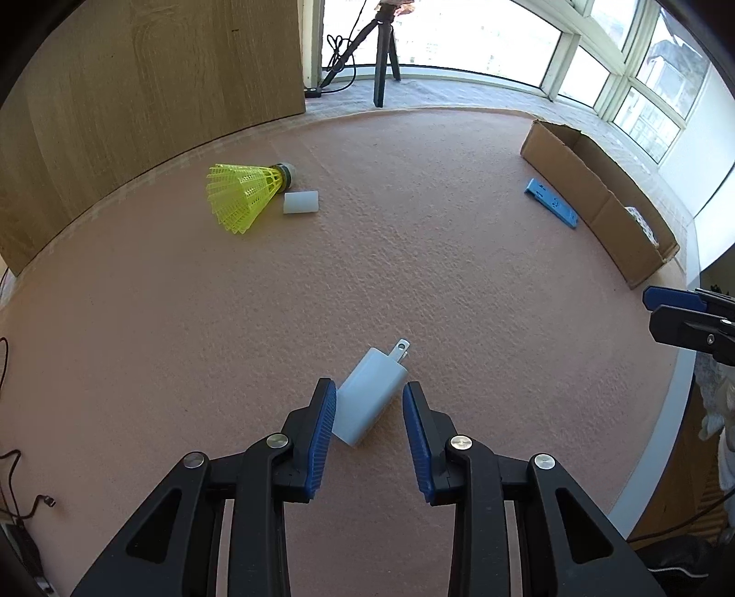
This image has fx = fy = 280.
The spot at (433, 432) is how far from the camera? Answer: Approx. 8.3 centimetres.
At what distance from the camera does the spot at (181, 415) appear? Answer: Approx. 14.9 centimetres.
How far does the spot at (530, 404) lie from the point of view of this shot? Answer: Approx. 17.4 centimetres.
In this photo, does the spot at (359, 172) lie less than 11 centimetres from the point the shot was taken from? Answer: No.
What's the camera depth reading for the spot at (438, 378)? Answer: Approx. 17.9 centimetres.
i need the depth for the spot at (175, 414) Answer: Approx. 14.8 centimetres.
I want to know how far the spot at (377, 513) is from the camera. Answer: Approx. 13.6 centimetres.
